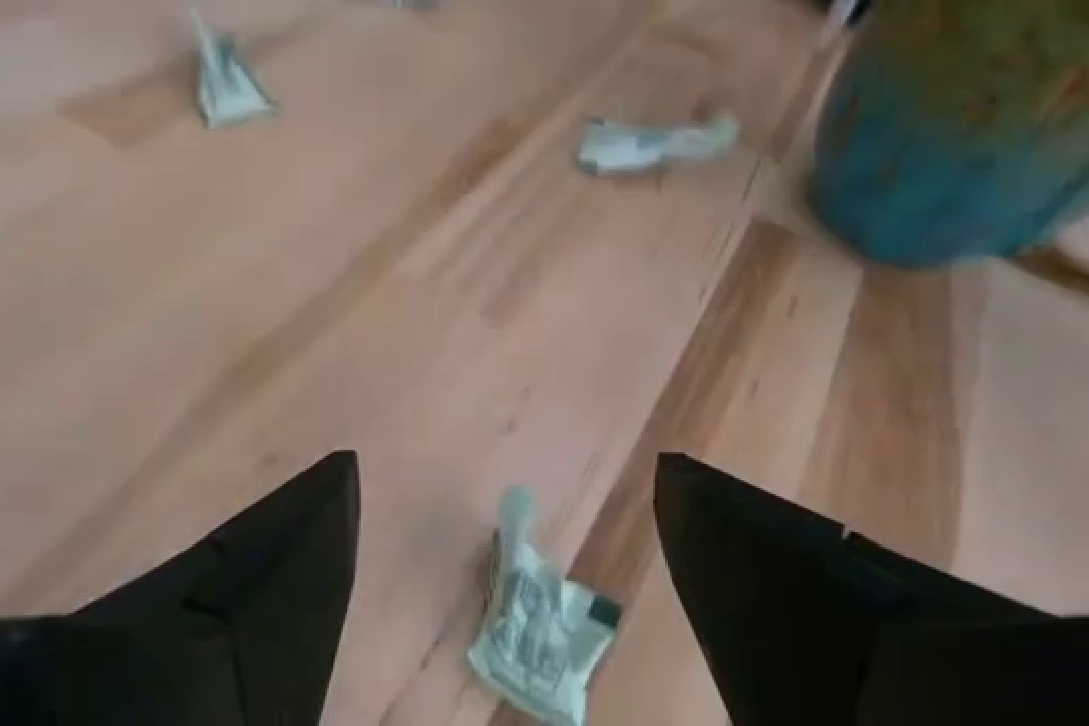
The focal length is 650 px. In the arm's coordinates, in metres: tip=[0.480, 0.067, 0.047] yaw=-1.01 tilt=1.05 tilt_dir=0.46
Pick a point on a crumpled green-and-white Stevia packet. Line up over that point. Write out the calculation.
Crumpled green-and-white Stevia packet: pixel (537, 616)
Spot straight below the gripper: (461, 585)
Error right in the picture ≈ 0.015 m
Error up in the picture ≈ -0.008 m
Picture right, in the arm's axes = (cos(yaw), sin(yaw)) = (cos(-1.01), sin(-1.01)) = (0.532, -0.847)
Picture up, in the arm's axes = (-sin(yaw), cos(yaw)) = (0.847, 0.532)
Move = error right × picture right + error up × picture up = 0.015 × (0.532, -0.847) + (-0.008) × (0.847, 0.532) = (0.001, -0.017) m
New position = tip + move = (0.480, 0.067) + (0.001, -0.017) = (0.481, 0.050) m
Distance to move = √(0.001² + (-0.017)²) = 0.017 m
Lined up already (within 0.02 m)? 0.017 < 0.02, so yes
